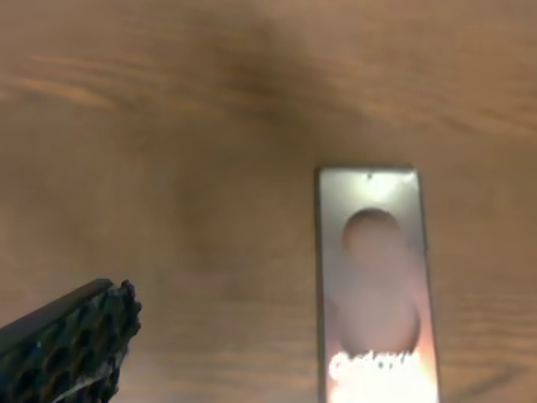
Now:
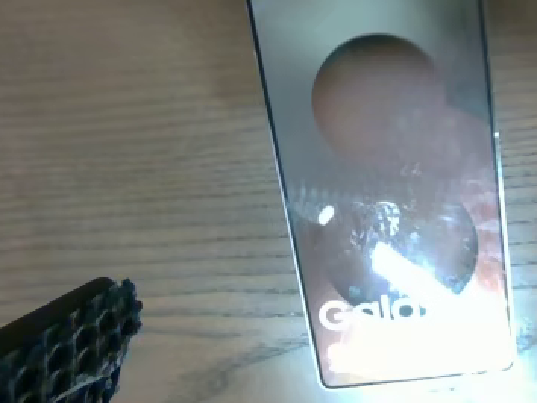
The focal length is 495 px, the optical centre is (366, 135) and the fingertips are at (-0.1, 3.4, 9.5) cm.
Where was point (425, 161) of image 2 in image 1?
[394, 277]
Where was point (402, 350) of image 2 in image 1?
[375, 392]
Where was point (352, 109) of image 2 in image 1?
[360, 243]
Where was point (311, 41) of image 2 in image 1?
[345, 206]
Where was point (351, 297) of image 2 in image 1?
[350, 350]
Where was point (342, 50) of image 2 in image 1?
[358, 213]
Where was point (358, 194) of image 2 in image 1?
[359, 290]
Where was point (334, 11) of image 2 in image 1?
[357, 195]
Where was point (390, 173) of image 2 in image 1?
[376, 281]
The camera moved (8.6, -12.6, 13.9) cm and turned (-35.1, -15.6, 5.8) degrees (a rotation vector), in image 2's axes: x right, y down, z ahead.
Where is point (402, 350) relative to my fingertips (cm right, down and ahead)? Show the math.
In image 1: (375, 392)
Lens distortion: small
Without the rotation = (375, 392) rotated by (35.1, 15.6, -5.8) degrees = (519, 62)
Shift in y = 62 − 350 = -288 px
Pixels from centre = 62 − 135 = -73 px
Depth = (focal length × move down − pixels from centre × move ahead) / shift = (495 × (-12.6) − (-73) × 13.9) / (-288) = (-6237 − (-1014.7)) / (-288) = -5222.3 / (-288) = 18.1 cm
Right of the camera = (x − centre x) × depth / focal length = (402 − 366) × 18.1 / 495 = 1.3 cm
Down from the camera = (y − centre y) × depth / focal length = (350 − 135) × 18.1 / 495 = 7.9 cm
From the fingertips = (right, down, depth) − fingertips = (1.3, 7.9, 18.1) − (-0.1, 3.4, 9.5) = (1.4, 4.5, 8.6) cm
Is that point where the fingertips would close? no
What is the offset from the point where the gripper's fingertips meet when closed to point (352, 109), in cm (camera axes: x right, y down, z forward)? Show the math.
In image 1: (360, 243)
Lens distortion: small
Without the rotation = (360, 243) rotated by (35.1, 15.6, -5.8) degrees = (501, -84)
Shift in y = -84 − 109 = -193 px
Pixels from centre = -84 − 135 = -219 px
Depth = (focal length × move down − pixels from centre × move ahead) / shift = (495 × (-12.6) − (-219) × 13.9) / (-193) = (-6237 − (-3044.1)) / (-193) = -3192.9 / (-193) = 16.5 cm
Right of the camera = (x − centre x) × depth / focal length = (352 − 366) × 16.5 / 495 = -0.5 cm
Down from the camera = (y − centre y) × depth / focal length = (109 − 135) × 16.5 / 495 = -0.9 cm
From the fingertips = (right, down, depth) − fingertips = (-0.5, -0.9, 16.5) − (-0.1, 3.4, 9.5) = (-0.4, -4.3, 7.0) cm
Is that point where the fingertips would close? no
